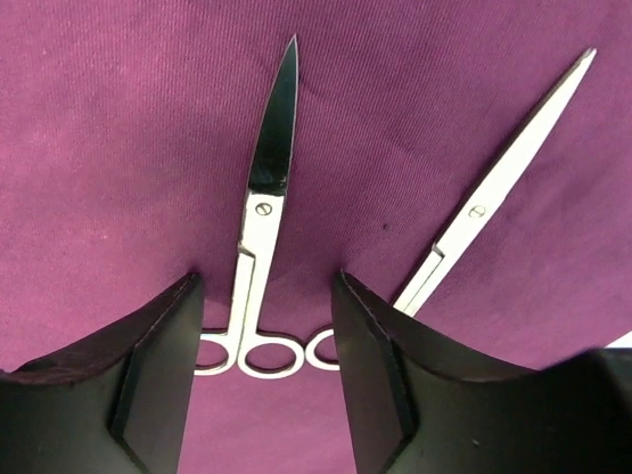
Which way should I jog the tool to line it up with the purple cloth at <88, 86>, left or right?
left

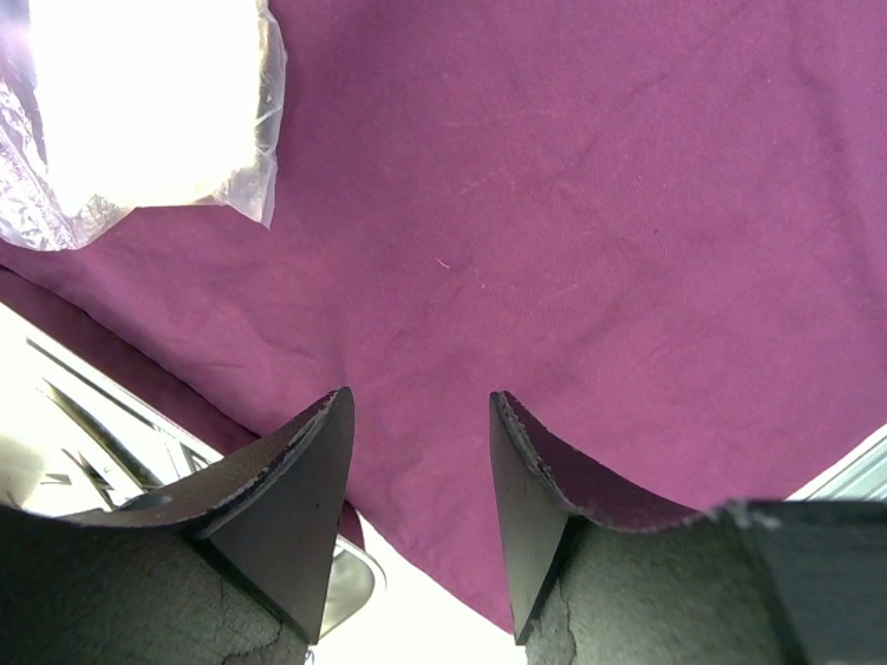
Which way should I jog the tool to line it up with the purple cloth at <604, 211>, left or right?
right

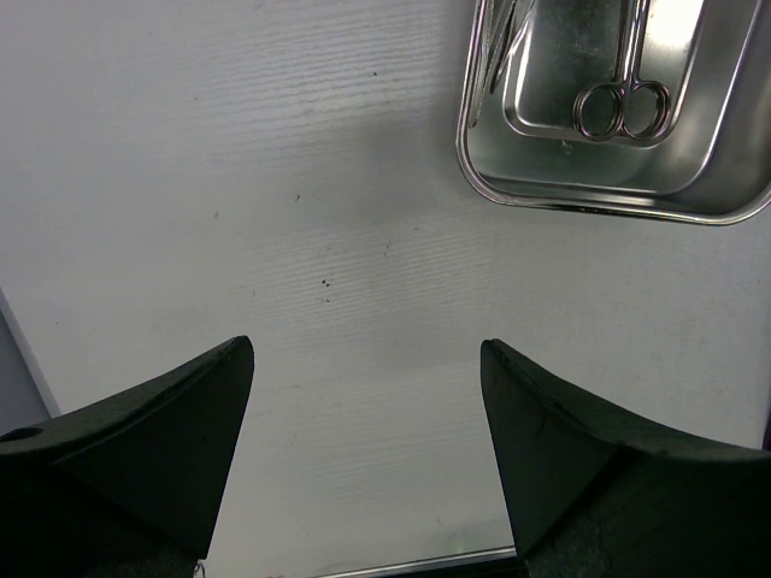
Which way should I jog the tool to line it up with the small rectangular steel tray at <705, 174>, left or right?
right

